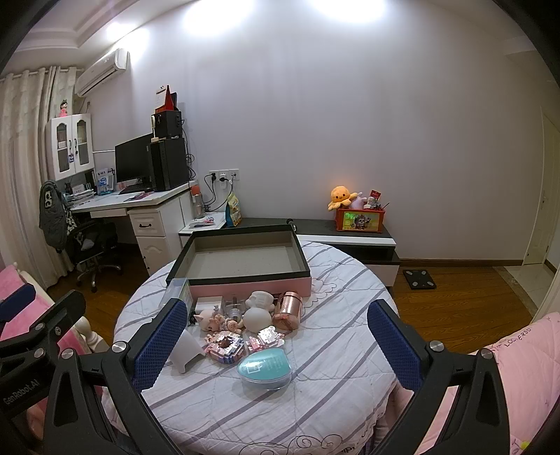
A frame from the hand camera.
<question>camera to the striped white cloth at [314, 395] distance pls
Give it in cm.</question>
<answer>22.2 centimeters</answer>
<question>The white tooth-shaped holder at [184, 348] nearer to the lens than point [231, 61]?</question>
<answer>Yes</answer>
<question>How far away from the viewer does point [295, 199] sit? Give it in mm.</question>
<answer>1584 millimeters</answer>
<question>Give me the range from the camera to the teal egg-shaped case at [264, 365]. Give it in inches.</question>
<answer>9.4 inches</answer>
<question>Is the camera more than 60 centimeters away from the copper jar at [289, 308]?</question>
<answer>No</answer>
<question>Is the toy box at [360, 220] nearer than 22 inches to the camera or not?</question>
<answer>No</answer>
